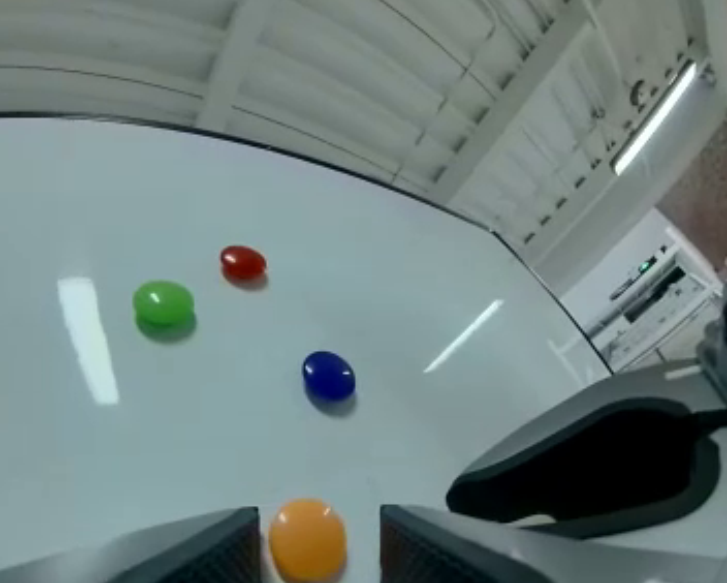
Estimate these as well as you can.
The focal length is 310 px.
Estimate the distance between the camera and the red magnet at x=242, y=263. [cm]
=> 17.4
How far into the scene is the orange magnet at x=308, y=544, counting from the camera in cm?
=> 9.1
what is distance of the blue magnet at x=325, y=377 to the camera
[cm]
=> 13.9
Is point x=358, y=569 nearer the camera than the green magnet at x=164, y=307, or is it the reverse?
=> point x=358, y=569
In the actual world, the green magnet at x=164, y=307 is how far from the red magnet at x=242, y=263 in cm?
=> 5.9
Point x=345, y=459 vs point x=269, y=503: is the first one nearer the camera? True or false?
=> False
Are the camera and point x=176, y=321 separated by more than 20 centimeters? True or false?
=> False
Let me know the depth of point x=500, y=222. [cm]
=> 274.0
